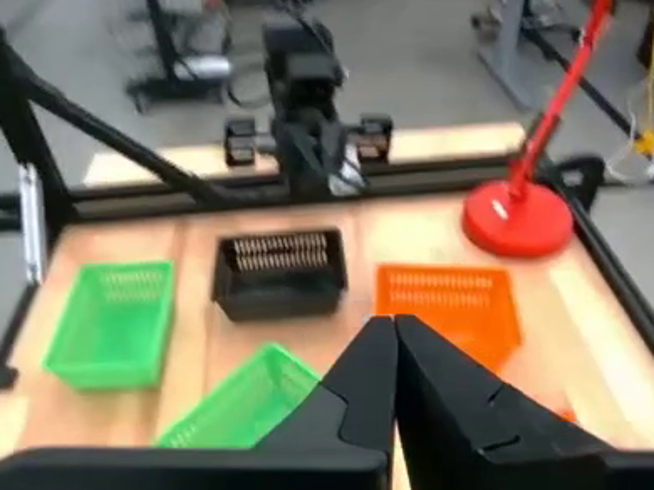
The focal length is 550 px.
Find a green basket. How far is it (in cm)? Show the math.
Position in the image: (109, 341)
Opposite edges: (59, 325), (170, 325)
Span in the image = 170 - 59 = 111 px
Actual span ≈ 11.7 cm
Distance = focal length · actual span / span in the image = 550 · 11.7 / 111 = 58.0 cm
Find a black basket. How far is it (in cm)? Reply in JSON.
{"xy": [280, 271], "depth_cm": 70.1}
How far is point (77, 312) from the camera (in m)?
0.604
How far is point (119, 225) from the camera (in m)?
0.783
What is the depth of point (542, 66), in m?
3.026
